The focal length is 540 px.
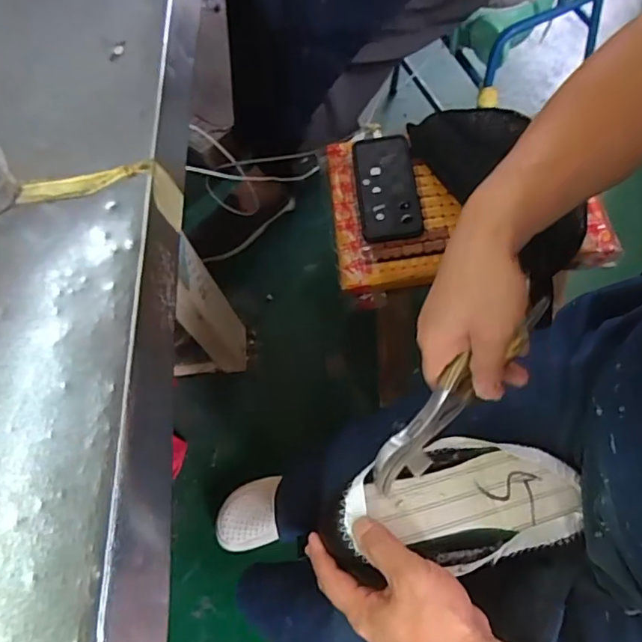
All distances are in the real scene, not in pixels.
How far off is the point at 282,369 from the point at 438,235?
568 millimetres

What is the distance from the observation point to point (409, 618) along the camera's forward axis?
0.333m

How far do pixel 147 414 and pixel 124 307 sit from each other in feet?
2.454

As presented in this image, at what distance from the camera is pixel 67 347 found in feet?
1.353

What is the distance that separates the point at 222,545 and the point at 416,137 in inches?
30.07

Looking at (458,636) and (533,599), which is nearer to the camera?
(458,636)

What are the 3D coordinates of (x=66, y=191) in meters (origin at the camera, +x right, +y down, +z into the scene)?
(-0.203, -0.103, 0.477)

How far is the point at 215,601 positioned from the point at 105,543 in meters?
0.732

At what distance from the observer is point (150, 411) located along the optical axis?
3.645 ft

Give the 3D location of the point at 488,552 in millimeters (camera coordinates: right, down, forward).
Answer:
(131, 179, 389)

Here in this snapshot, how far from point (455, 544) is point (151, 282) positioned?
0.312 metres

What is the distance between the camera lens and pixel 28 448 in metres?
0.383

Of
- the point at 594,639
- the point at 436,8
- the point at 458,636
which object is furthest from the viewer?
the point at 436,8

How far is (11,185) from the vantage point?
1.570 feet

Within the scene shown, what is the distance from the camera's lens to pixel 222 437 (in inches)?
43.84

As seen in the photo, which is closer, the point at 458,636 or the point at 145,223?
the point at 458,636

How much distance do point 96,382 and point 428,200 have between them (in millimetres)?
491

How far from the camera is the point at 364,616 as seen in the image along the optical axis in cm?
35.5

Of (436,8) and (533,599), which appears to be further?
(436,8)

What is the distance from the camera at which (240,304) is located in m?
1.264

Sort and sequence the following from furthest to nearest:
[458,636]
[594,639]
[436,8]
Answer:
[436,8]
[594,639]
[458,636]

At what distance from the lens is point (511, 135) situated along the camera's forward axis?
69.7cm

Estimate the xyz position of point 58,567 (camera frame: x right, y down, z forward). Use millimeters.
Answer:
(-159, 154, 344)
